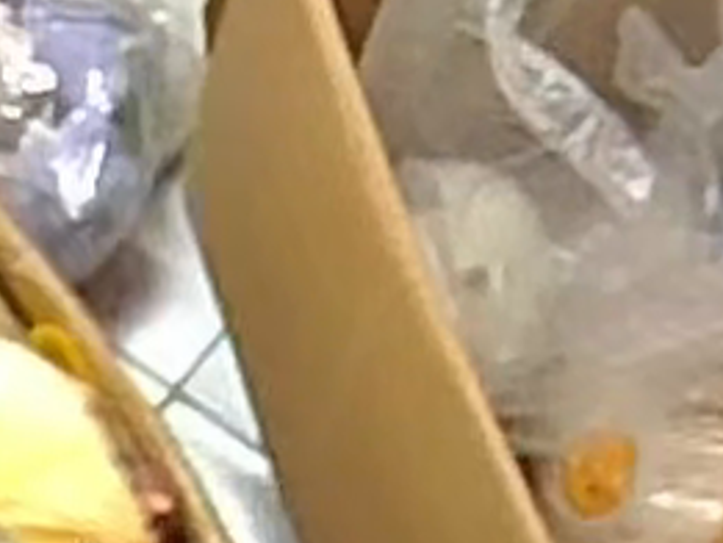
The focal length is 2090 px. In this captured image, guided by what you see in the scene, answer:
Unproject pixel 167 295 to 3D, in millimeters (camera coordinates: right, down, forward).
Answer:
(-80, 10, 859)

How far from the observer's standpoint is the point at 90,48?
816 mm

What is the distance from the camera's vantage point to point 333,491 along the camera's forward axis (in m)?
0.610

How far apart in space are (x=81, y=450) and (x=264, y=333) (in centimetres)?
10.2

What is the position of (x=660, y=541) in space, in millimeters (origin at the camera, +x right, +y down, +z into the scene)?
(97, 87, 680)

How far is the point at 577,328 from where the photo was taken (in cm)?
60.6

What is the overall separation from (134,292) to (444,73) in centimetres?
28.4

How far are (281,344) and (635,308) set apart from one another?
0.107 m

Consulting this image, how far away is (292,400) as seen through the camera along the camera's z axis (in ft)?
2.075

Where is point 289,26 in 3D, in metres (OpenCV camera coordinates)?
(-0.021, -0.070, 0.603)

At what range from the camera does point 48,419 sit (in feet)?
1.852

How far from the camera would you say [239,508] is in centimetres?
82.8

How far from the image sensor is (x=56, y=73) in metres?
0.807

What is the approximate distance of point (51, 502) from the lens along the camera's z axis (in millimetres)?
548

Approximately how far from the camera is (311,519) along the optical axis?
62.0 cm
